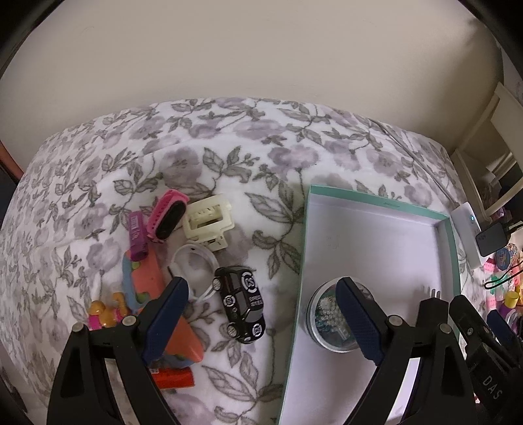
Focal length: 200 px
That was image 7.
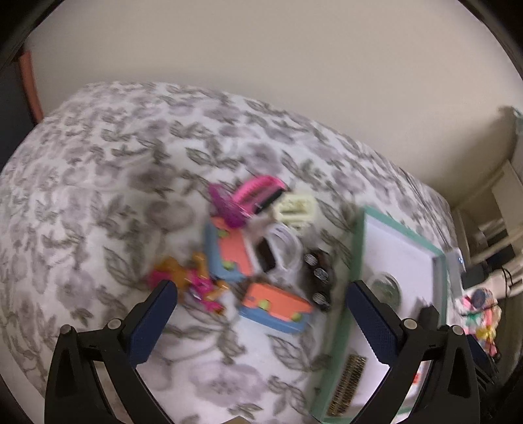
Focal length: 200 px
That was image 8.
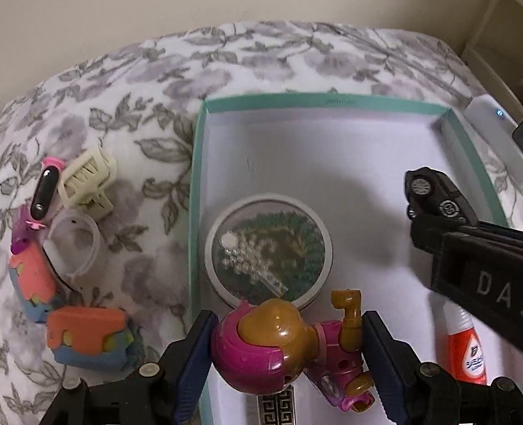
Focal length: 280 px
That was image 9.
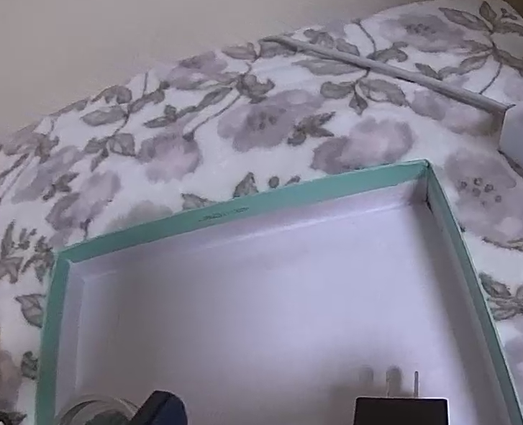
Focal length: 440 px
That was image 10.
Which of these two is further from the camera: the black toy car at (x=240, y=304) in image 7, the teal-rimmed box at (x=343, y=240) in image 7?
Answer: teal-rimmed box
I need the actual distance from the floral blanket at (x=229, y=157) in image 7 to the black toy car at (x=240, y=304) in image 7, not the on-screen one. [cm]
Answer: 19
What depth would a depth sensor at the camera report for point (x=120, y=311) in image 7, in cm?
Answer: 15
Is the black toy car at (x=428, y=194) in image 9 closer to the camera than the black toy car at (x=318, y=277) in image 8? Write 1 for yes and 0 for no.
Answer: 1
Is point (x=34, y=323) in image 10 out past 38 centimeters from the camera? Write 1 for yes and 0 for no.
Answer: 0
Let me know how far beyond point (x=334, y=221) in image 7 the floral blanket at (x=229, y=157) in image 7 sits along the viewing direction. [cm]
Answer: 4
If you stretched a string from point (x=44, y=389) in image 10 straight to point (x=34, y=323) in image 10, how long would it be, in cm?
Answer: 8
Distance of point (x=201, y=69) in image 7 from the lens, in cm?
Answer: 29
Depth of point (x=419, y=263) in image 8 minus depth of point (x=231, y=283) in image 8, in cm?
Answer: 7
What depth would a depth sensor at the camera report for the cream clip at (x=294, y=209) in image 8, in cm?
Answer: 24
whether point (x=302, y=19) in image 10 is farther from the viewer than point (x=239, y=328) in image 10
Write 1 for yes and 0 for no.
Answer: 1
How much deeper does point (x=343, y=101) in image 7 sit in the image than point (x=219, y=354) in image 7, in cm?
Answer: 16
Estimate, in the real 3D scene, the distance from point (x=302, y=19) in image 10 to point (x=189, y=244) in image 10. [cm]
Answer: 27
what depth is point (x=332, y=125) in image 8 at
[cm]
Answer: 41
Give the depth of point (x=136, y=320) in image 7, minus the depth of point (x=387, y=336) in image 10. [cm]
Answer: -13
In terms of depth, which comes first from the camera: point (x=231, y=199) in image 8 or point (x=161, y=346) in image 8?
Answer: point (x=161, y=346) in image 8
